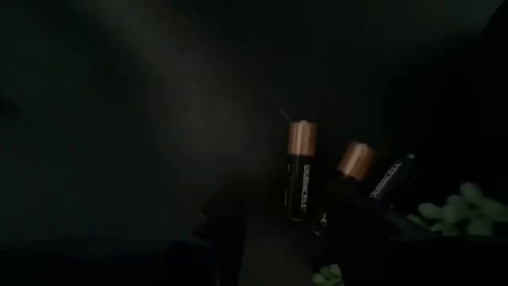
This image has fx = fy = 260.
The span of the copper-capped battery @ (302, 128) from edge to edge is 1.3 centimeters.
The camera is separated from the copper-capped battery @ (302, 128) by 13.1 centimeters.
